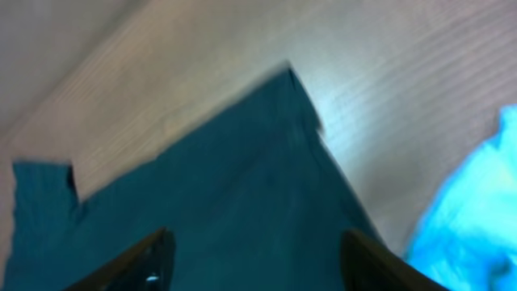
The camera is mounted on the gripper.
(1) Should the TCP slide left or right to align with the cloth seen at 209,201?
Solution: That's left.
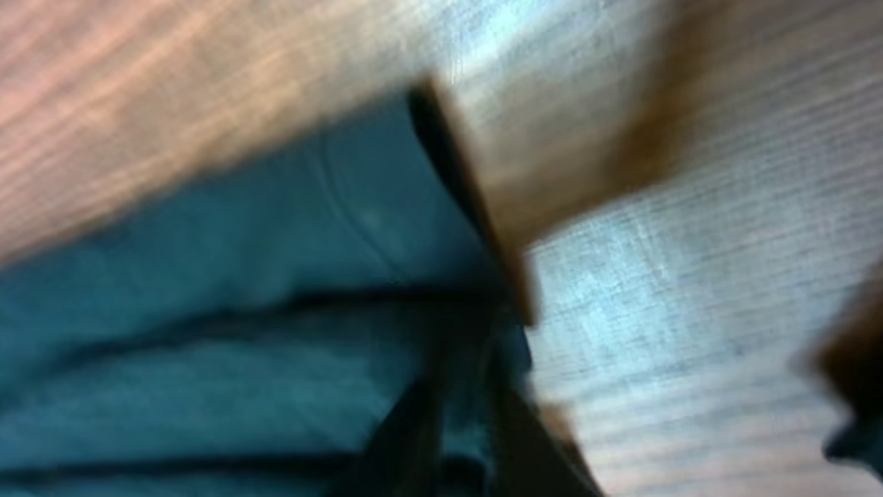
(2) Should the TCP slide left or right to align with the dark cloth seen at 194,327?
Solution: That's left.
